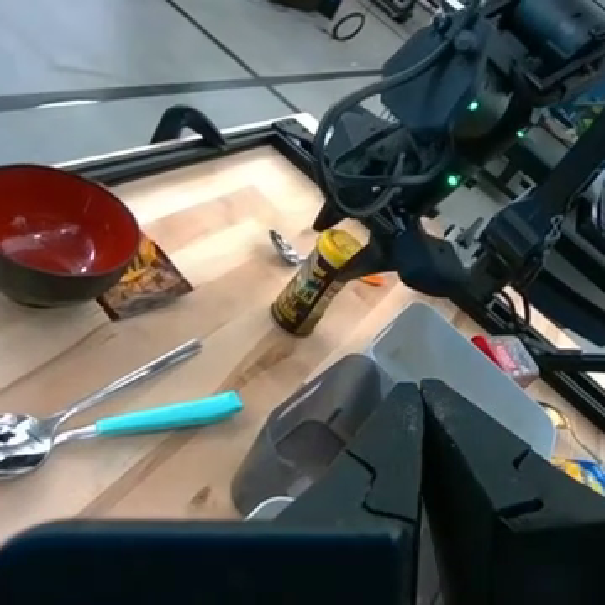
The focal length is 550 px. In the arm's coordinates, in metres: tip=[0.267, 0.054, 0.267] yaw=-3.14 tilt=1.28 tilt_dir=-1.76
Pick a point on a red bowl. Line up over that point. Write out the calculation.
Red bowl: at (47, 227)
Going straight down, the gripper lands: below the image
Gap right in the image ≈ -0.147 m
Gap up in the image ≈ 0.282 m
Image right, in the arm's axes = (cos(yaw), sin(yaw)) = (cos(-3.14), sin(-3.14)) = (-1.000, -0.002)
Image up, in the arm's axes = (-sin(yaw), cos(yaw)) = (0.002, -1.000)
Move = gap right × image right + gap up × image up = -0.147 × (-1.000, -0.002) + 0.282 × (0.002, -1.000) = (0.148, -0.282) m
Target = tip + move = (0.267, 0.054) + (0.148, -0.282) = (0.415, -0.228) m
Length of the move = √(0.148² + (-0.282)²) = 0.318 m
Lined up to begin with (within 0.02 m)? 0.318 ≥ 0.02, so no
